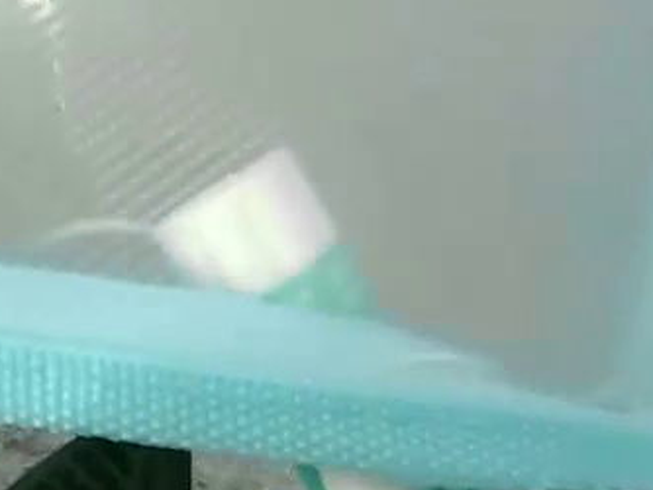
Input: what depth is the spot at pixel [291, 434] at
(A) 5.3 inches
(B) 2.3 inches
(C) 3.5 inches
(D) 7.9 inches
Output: C
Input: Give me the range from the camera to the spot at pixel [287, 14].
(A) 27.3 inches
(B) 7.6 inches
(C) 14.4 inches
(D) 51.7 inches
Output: B
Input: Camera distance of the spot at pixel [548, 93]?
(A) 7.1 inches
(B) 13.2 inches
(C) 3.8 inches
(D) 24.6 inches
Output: A
